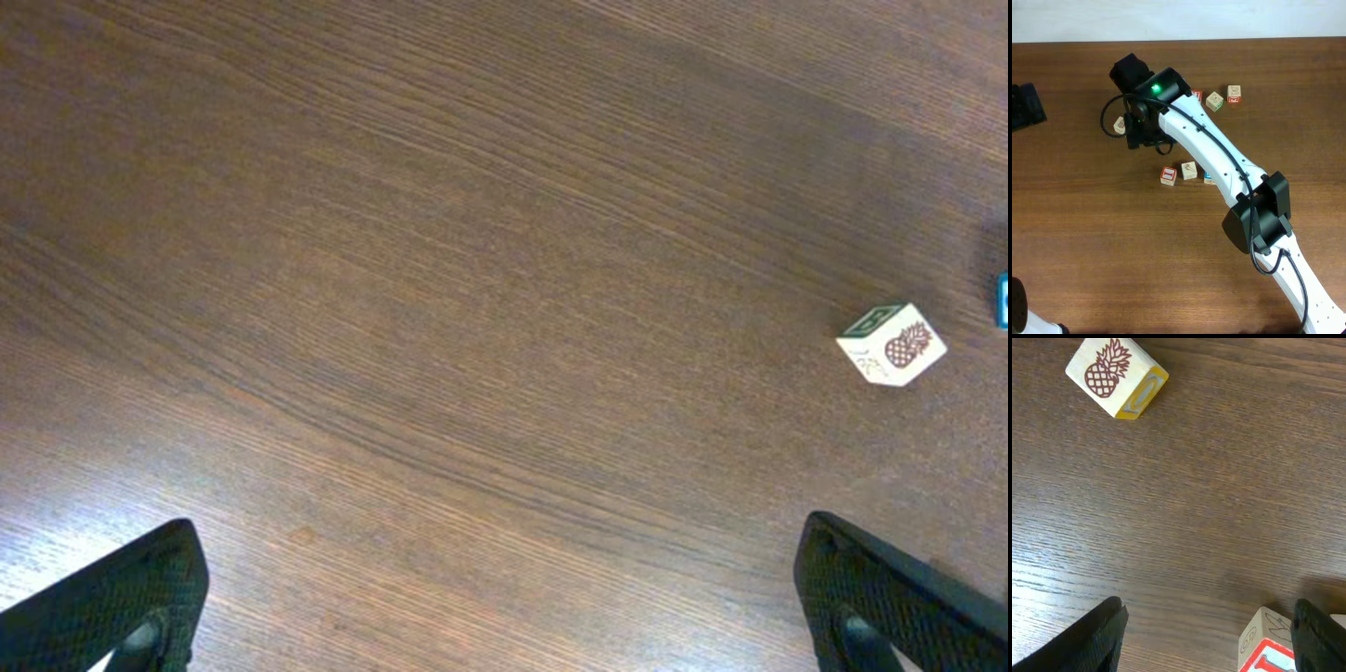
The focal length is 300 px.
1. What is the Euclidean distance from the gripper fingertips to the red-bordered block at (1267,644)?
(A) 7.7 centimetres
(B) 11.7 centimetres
A
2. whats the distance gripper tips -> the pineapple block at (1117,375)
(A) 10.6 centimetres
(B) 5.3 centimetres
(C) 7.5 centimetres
A
